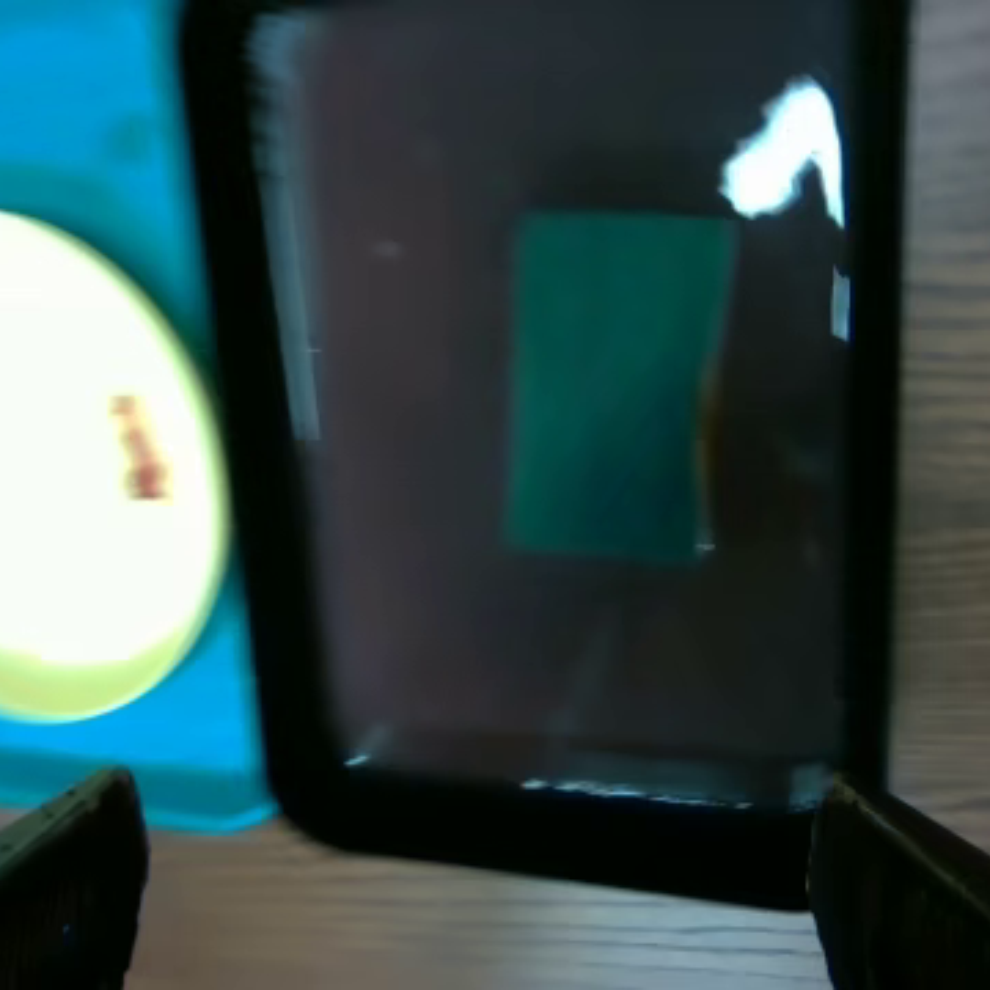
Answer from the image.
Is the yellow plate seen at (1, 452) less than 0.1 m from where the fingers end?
nope
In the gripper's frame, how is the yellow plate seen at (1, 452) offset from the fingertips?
0.180 m to the left; 0.055 m down; 0.238 m forward
